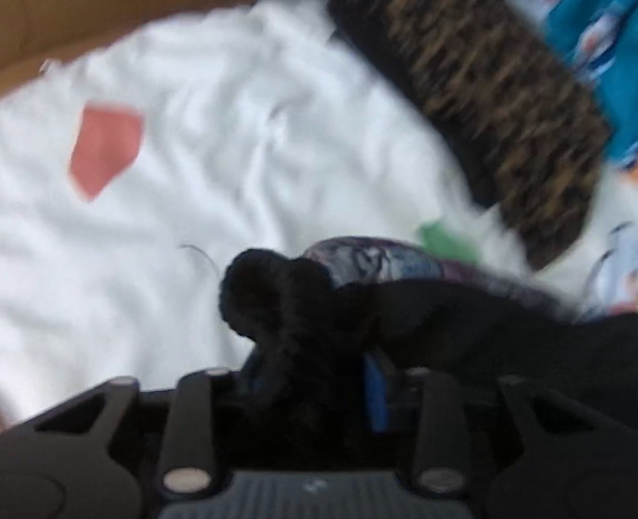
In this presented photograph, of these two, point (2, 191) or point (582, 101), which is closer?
point (2, 191)

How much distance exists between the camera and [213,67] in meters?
0.290

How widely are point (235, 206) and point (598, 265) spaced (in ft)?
0.897

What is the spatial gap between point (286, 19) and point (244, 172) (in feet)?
0.555

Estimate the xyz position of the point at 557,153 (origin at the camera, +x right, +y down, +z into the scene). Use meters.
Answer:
(0.173, -0.075, 0.275)

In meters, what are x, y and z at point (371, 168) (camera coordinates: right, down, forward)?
(0.035, -0.059, 0.282)

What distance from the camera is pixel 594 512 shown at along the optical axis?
4.7 centimetres

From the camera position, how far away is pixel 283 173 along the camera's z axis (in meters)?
0.266

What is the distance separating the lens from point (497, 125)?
25.9 centimetres

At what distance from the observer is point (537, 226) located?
27.3 centimetres

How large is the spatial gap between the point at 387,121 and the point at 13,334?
27.4 centimetres

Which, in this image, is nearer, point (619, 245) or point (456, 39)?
point (456, 39)

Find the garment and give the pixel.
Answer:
(284, 306)

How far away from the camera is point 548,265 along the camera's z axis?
276 millimetres

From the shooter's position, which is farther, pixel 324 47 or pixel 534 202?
pixel 324 47

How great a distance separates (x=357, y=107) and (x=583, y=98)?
192 millimetres

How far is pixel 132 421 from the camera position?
77 mm

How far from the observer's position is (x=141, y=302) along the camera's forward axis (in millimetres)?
211
